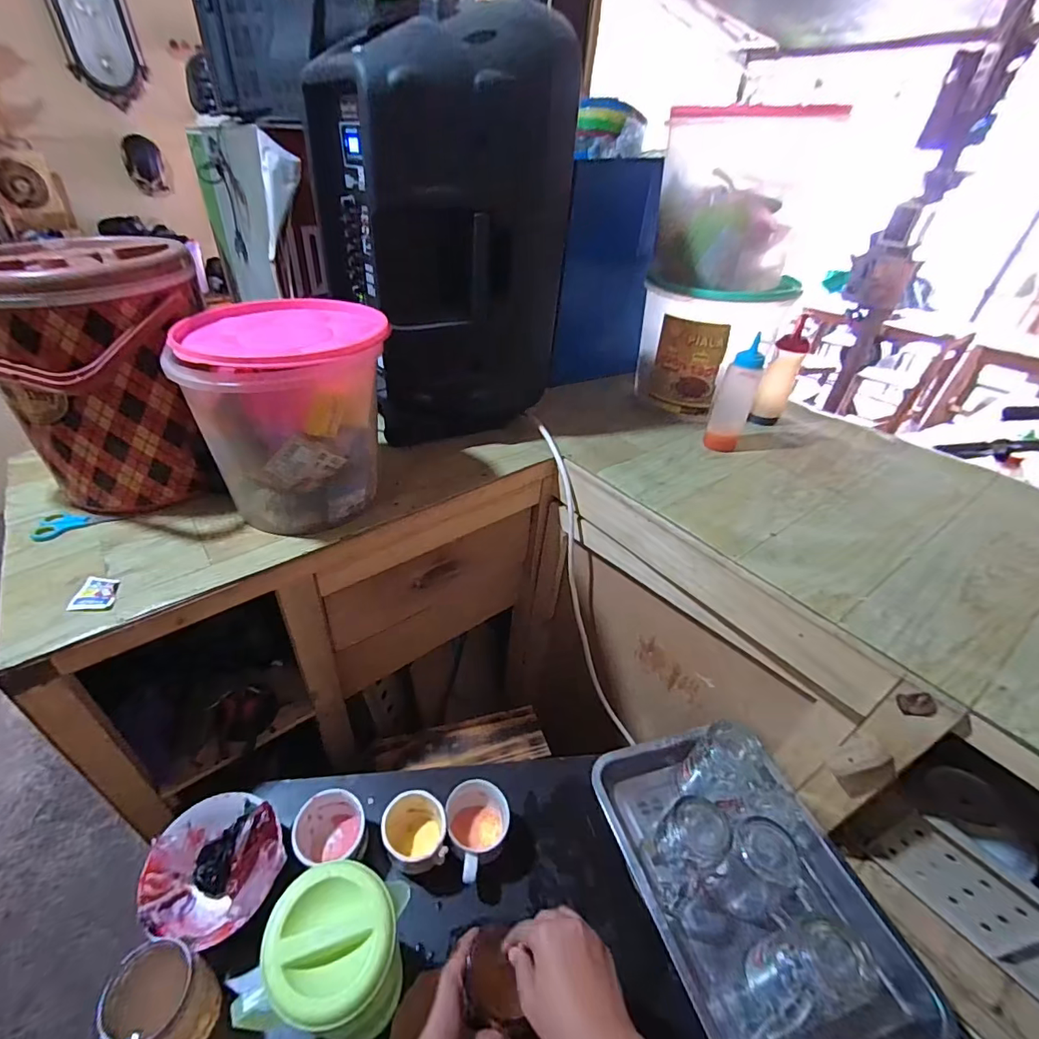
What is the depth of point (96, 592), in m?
0.577
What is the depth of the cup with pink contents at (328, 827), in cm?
62.4
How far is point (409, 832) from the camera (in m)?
0.584
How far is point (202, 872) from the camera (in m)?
0.549
